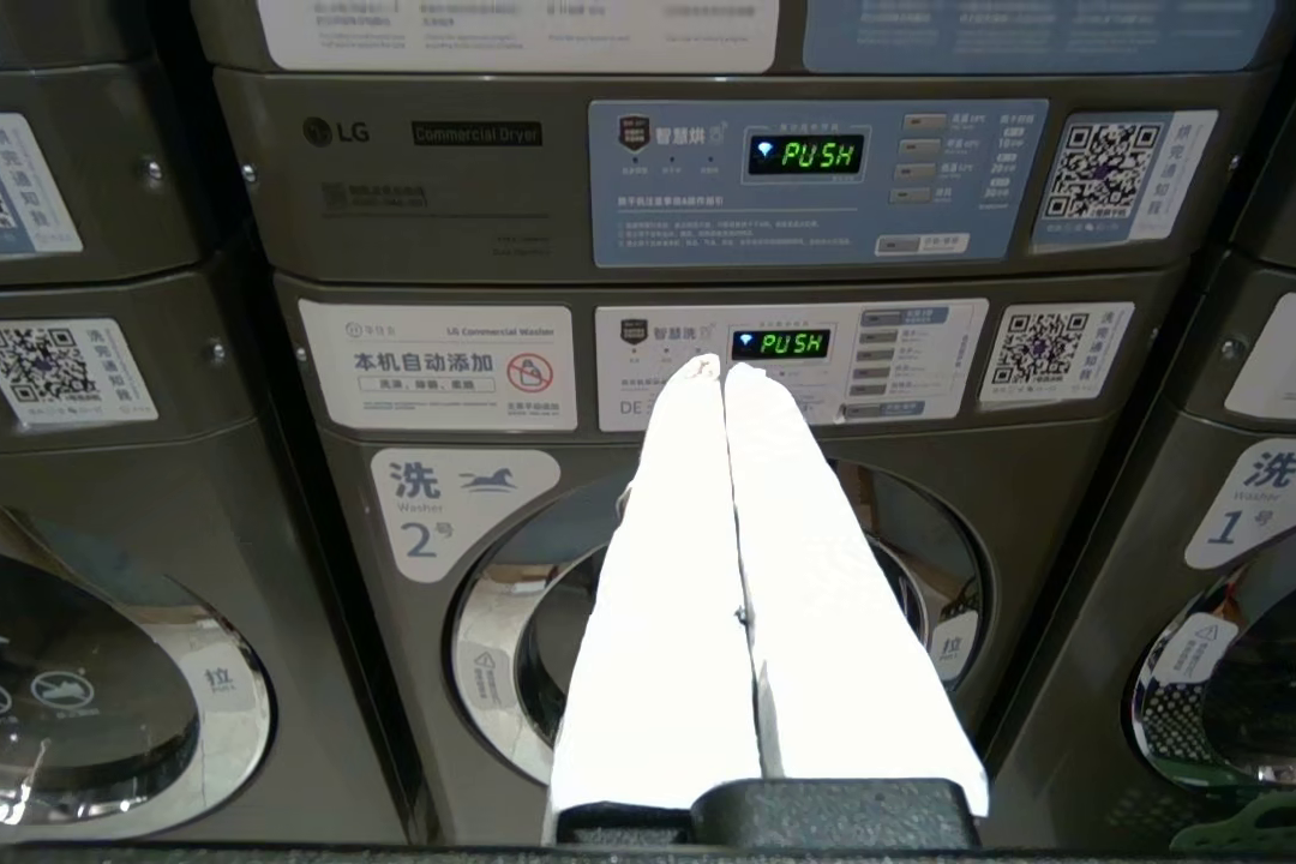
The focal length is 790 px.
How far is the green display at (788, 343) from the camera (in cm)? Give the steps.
Actual span ≈ 7.0 cm
Edges: (731, 345), (828, 343)
Apparent span = sqrt((828 - 731)^2 + (345 - 343)^2) = 97 px
Distance from the camera = focal length * actual span / apparent span = 790 * 7.0 / 97 = 57.0 cm
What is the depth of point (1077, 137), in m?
0.497
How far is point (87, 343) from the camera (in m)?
0.549
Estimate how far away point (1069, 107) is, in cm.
48.4
